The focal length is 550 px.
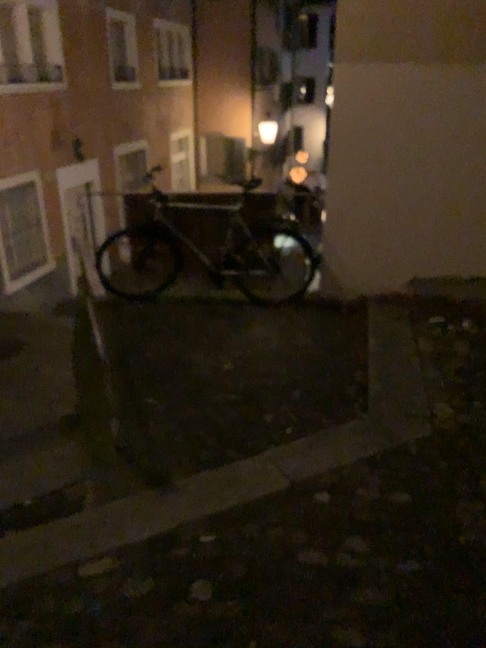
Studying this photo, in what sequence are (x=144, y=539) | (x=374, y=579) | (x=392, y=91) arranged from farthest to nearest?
1. (x=392, y=91)
2. (x=144, y=539)
3. (x=374, y=579)

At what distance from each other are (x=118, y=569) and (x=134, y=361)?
1875 mm

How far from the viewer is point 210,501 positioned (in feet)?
7.43

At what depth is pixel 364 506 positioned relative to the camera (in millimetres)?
2191

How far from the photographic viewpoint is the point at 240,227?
4.60m

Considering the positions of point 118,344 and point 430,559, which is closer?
point 430,559

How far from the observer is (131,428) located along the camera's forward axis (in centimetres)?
300

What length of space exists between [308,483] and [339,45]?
3.03 metres

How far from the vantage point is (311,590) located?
1.82m

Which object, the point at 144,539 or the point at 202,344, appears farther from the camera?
the point at 202,344

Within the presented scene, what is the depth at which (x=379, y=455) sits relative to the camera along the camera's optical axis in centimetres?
251

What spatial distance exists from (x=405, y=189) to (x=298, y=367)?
1.64 m

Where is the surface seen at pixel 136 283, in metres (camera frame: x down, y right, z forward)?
(-0.29, -0.91, 4.73)

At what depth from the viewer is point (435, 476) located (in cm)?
237

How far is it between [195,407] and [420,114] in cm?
261

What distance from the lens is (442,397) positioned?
9.78 feet

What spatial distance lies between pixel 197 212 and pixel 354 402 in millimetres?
2267

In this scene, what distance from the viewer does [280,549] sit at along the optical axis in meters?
1.99

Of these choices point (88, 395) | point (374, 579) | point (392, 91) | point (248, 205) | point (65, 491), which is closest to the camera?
point (374, 579)

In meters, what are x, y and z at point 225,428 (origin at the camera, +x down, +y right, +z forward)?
(0.60, -0.09, 2.96)

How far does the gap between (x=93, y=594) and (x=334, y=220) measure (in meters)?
3.25

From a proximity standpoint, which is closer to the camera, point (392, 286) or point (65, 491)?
point (65, 491)

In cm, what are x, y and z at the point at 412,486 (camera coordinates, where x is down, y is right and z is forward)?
(72, 72, 231)
